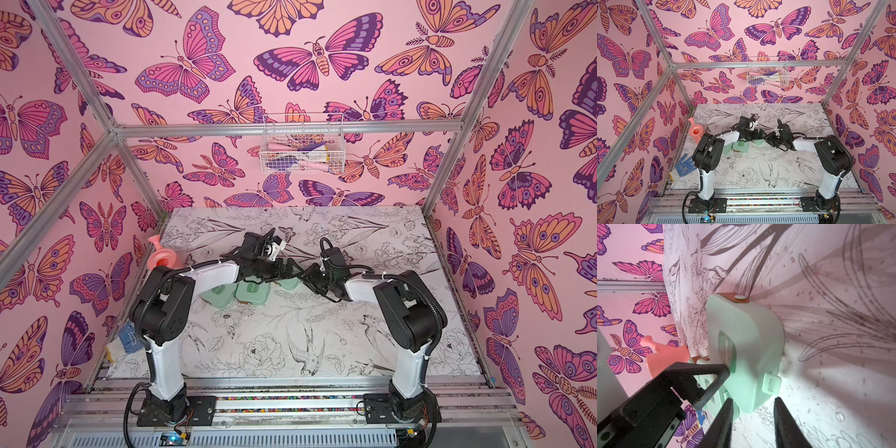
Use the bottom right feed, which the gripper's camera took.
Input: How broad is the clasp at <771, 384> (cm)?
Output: 1.5 centimeters
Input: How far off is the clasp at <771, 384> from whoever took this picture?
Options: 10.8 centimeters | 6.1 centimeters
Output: 10.8 centimeters
